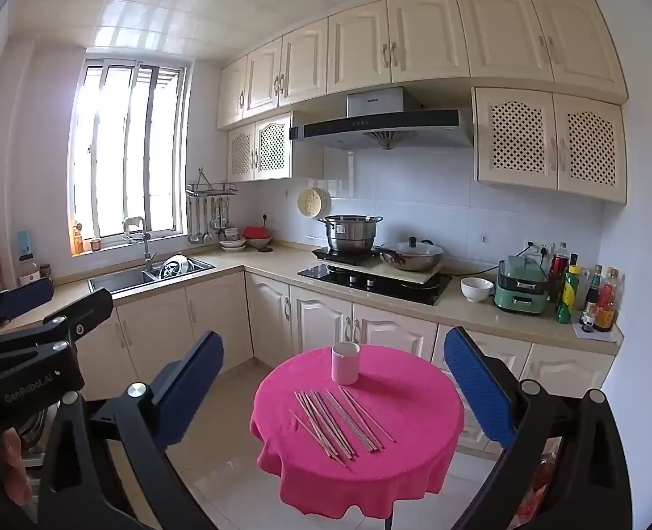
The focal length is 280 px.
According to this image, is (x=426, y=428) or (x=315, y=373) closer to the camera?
(x=426, y=428)

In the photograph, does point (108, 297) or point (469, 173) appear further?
point (469, 173)

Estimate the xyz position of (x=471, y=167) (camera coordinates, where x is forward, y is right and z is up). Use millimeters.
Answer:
(1295, 799, 528)

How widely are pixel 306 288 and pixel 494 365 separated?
134.3cm

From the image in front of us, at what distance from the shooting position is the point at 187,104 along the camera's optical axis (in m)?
1.662

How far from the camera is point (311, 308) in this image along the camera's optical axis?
4.739ft

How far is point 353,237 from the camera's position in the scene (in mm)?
1453

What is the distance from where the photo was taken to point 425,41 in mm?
873

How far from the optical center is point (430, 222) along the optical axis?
1522 millimetres

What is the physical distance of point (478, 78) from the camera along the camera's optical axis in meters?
0.820

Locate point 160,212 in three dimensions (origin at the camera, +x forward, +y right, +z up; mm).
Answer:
(1816, -1277, 391)

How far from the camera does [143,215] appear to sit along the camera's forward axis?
1701 millimetres

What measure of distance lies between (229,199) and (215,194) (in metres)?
0.152

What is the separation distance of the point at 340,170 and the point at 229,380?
5.458 feet

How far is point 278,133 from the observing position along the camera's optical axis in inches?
66.24

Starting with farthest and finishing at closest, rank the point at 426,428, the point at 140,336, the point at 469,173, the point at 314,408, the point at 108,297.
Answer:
1. the point at 469,173
2. the point at 140,336
3. the point at 314,408
4. the point at 426,428
5. the point at 108,297

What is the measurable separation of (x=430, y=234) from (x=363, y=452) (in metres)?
1.300

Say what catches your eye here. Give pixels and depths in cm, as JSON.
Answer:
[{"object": "sink", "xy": [123, 282], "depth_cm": 138.7}, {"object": "green appliance", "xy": [522, 290], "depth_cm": 88.4}, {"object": "steel pot", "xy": [353, 232], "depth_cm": 144.0}, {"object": "L-shaped kitchen counter", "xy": [474, 308], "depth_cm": 104.6}, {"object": "pink cloth", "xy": [403, 451], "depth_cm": 50.6}, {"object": "pink cup", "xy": [345, 363], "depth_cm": 74.4}]
